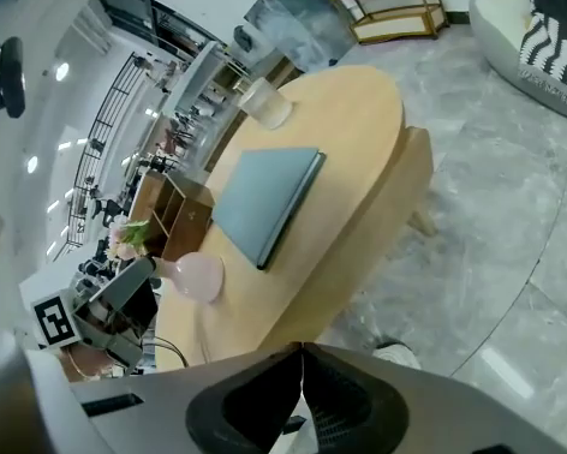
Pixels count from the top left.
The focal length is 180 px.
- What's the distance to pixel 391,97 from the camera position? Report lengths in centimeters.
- About 16.2 centimeters.
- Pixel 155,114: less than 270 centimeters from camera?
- No.
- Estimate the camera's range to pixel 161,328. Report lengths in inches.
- Somewhere near 20.2 inches.
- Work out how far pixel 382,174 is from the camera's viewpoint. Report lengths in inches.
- Looks like 5.6 inches.
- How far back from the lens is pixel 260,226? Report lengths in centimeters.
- It's about 21.8 centimeters away.
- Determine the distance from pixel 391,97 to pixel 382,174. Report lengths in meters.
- Approximately 0.106 meters.
